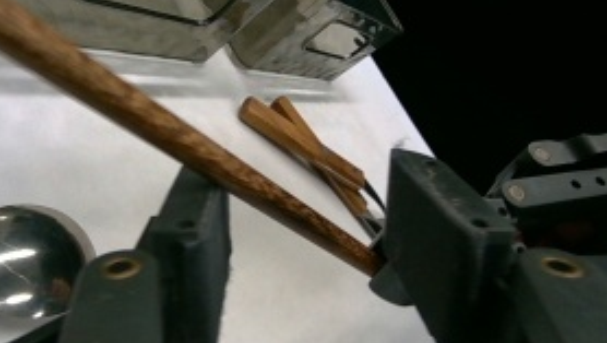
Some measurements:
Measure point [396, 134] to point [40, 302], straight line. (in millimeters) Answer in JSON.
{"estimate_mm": 409}
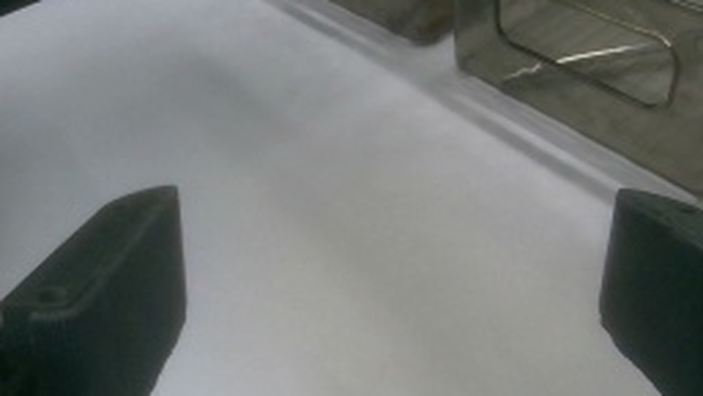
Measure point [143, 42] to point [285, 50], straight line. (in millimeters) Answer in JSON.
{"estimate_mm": 103}
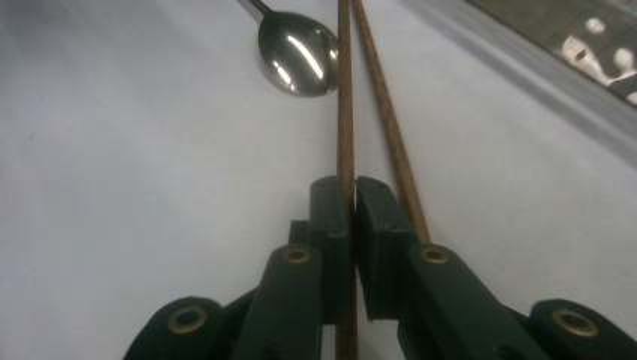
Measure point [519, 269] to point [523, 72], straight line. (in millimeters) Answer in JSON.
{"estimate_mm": 94}
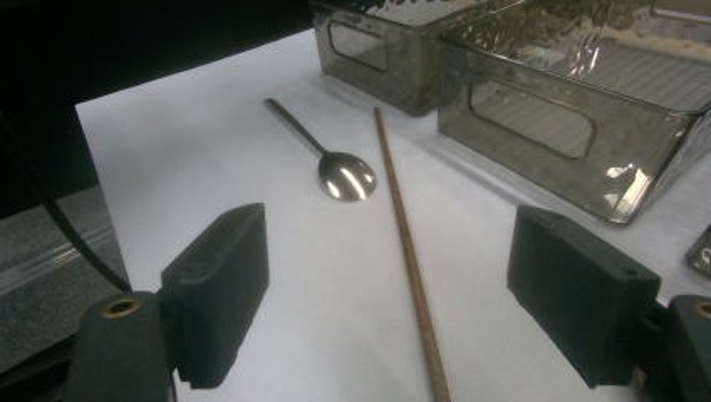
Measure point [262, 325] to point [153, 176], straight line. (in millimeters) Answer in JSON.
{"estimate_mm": 177}
